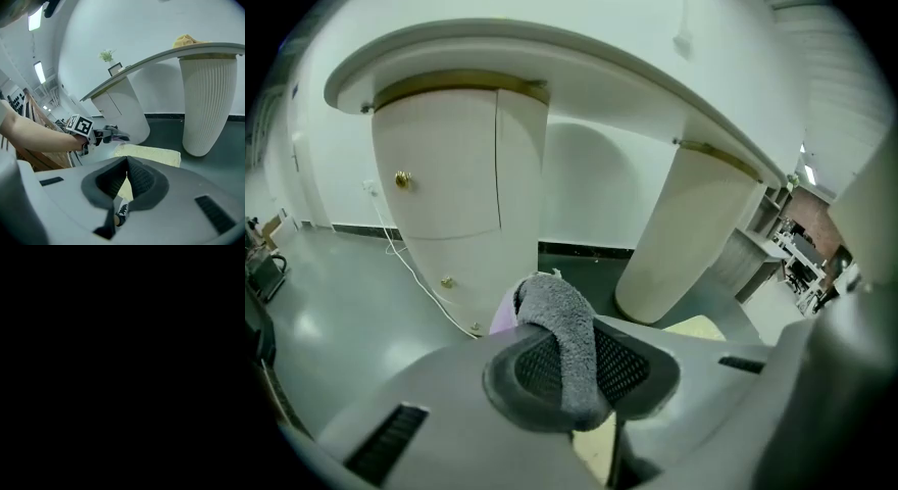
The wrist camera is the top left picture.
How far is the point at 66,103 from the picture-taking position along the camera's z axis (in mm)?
3647

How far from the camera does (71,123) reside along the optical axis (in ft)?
0.801

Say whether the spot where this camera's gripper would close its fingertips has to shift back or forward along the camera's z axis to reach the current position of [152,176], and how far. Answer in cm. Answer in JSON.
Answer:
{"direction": "back", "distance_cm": 5.0}

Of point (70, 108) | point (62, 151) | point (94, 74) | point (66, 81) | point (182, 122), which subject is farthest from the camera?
point (70, 108)

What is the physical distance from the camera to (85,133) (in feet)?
0.824

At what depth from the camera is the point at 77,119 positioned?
23.9cm

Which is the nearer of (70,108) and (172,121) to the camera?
(172,121)

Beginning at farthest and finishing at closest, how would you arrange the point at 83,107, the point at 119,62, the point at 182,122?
the point at 83,107, the point at 182,122, the point at 119,62

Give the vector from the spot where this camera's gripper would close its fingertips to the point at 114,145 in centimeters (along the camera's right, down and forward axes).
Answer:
(-13.9, 32.3, 104.1)

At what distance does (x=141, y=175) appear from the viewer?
0.072 m

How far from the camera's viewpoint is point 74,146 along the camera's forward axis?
9.63 inches

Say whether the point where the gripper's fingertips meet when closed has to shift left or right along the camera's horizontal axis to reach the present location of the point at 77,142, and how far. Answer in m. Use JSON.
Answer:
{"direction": "left", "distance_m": 0.175}

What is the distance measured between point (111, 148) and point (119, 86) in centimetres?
94.5

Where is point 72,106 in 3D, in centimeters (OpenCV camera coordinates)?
(-266.9, -86.3, 340.6)

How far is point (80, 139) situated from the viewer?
258 mm

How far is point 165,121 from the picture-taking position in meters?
0.905

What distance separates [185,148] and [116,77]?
0.787m

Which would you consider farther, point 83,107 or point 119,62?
point 83,107

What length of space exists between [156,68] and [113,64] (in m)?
0.443

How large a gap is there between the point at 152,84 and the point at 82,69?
130.3 cm

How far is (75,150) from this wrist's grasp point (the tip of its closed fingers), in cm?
25.1

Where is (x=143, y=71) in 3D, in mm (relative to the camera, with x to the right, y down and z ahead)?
(224, -558, 676)

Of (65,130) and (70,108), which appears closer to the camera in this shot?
(65,130)

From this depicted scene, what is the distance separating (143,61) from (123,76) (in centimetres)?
11.9

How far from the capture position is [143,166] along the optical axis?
7.5cm

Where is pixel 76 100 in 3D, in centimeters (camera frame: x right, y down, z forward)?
(-171.8, -82.7, 244.6)

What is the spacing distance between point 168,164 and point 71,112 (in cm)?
548.5
